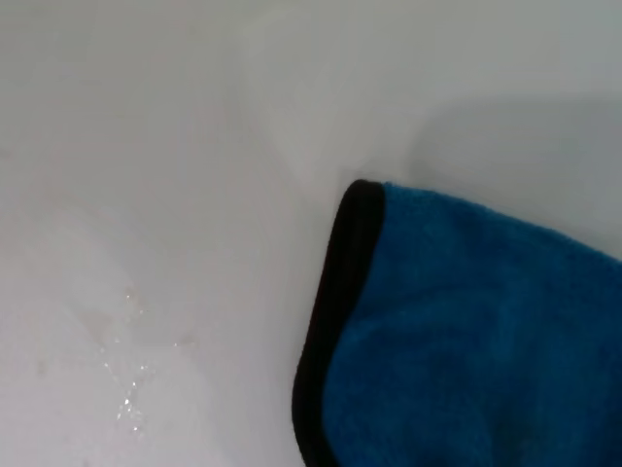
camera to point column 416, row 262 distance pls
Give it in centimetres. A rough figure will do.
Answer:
Somewhere near 20 centimetres.
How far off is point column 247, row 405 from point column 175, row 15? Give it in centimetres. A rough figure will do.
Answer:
Around 14 centimetres.
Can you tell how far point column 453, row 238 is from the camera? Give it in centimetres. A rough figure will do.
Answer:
Depth: 20 centimetres.
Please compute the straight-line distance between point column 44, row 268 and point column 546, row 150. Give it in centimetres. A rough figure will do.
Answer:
My estimate is 18 centimetres.
